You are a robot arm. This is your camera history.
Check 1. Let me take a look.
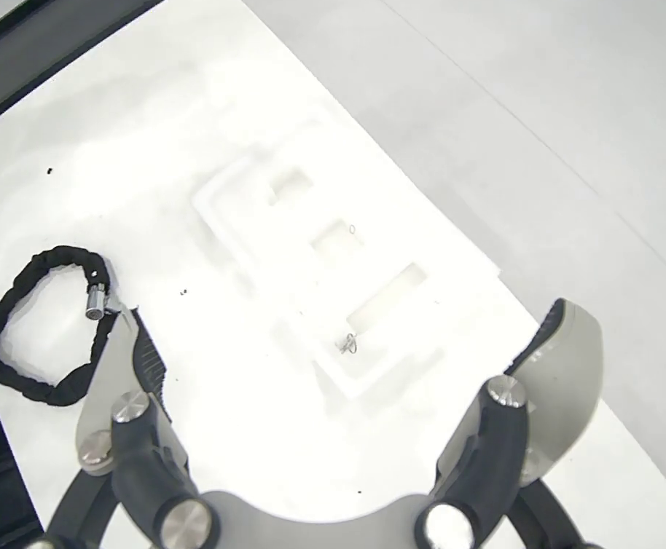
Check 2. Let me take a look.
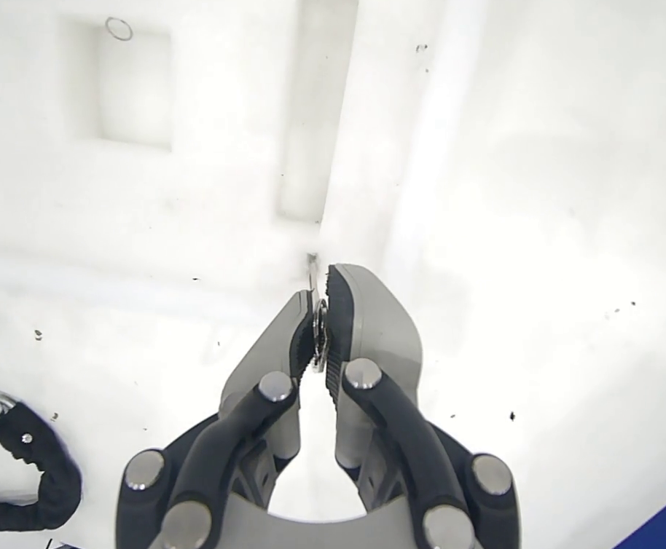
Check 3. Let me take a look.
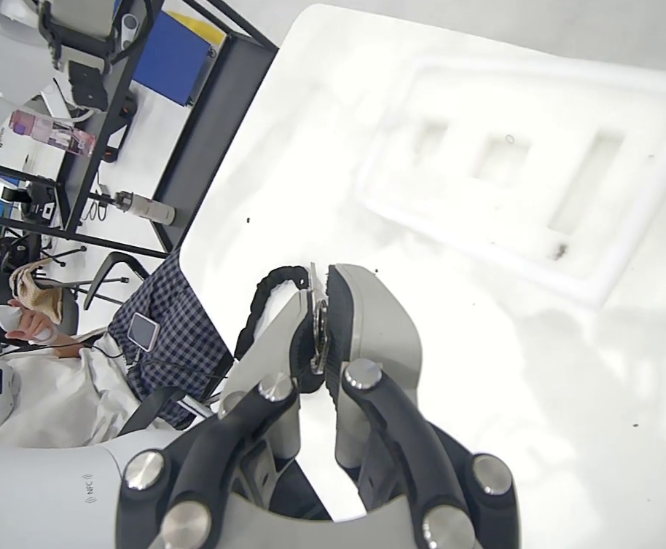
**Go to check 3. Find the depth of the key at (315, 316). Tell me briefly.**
Around 11.6 centimetres.

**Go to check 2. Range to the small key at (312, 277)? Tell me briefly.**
Maybe 17.9 centimetres.

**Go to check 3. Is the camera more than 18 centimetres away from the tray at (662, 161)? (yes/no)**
yes

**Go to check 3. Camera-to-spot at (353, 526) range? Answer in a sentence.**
I'd say 5.8 centimetres.

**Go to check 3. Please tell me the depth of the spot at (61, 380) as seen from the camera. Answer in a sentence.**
The depth is 79.3 centimetres.

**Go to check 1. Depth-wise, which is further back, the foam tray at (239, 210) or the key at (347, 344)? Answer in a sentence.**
The foam tray, it's more distant.

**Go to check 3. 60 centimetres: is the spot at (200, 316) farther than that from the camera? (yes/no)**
yes

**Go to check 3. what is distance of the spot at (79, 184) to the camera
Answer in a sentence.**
I'd estimate 103.1 centimetres.

